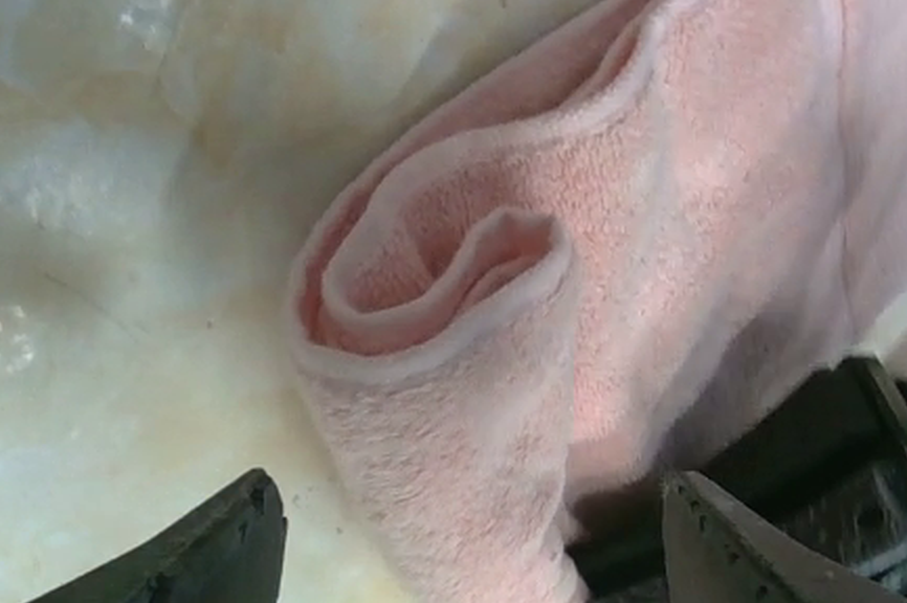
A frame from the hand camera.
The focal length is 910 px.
(1) Test item: indicate whether the pink towel at (614, 250) is located left or right of the gripper.
a) left
b) right
Solution: b
(2) Estimate how much forward motion is left before the fingertips come level with the pink towel at (614, 250).
a) 75 millimeters
b) 44 millimeters
c) 16 millimeters
d) 26 millimeters
Solution: a
